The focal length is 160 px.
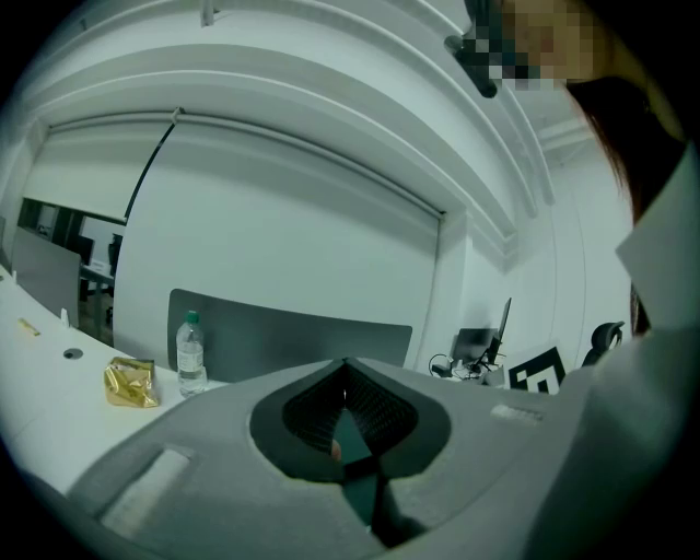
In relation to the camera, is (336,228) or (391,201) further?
(391,201)

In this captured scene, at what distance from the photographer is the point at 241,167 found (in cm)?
60.2

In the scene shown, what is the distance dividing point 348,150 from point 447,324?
1.174 m

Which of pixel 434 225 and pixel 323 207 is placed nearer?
pixel 323 207

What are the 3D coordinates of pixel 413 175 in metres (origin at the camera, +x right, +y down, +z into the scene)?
(0.383, -0.606, 0.841)

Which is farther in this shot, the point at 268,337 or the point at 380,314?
the point at 380,314

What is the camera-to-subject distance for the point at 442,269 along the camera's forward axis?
3.444 feet

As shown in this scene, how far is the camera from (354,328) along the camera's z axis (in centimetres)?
52.8

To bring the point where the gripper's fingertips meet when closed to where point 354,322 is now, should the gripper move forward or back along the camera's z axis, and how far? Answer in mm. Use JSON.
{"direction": "forward", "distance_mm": 417}

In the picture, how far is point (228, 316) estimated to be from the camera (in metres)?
0.372

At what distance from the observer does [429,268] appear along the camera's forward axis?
107.7 centimetres

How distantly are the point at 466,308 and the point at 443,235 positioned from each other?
559 millimetres

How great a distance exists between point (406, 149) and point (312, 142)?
0.505 meters

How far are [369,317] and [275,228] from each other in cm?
64.9

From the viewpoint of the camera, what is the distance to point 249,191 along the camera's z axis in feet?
2.056

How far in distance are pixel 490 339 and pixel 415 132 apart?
5.274 feet

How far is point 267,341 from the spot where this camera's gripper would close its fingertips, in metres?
0.406

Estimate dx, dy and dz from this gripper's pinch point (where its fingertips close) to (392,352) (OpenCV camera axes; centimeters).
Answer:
(16.1, 23.9, 49.2)

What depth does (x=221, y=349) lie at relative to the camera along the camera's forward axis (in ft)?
1.198

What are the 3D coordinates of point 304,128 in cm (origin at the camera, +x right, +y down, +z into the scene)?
(-21.9, -74.4, 63.6)

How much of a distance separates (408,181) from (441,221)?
0.440m

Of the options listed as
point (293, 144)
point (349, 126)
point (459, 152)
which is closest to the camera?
point (349, 126)

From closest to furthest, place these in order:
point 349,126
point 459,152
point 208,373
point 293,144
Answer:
point 208,373 → point 349,126 → point 293,144 → point 459,152

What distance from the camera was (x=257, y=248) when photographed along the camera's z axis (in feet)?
2.133

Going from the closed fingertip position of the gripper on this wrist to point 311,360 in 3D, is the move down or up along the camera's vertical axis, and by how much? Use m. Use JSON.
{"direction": "down", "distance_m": 0.200}

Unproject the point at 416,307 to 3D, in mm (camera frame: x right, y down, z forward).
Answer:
(439, 193, 1023)

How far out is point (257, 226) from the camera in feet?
2.126
